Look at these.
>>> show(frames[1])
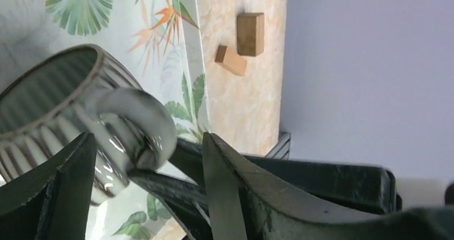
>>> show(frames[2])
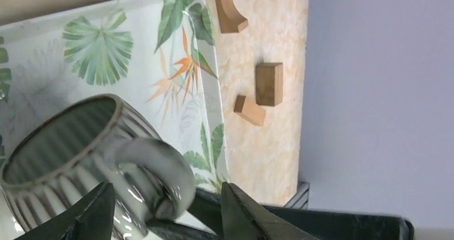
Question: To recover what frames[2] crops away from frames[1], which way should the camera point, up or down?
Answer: down

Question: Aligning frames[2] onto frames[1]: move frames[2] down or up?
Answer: up

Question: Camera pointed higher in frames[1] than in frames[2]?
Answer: no

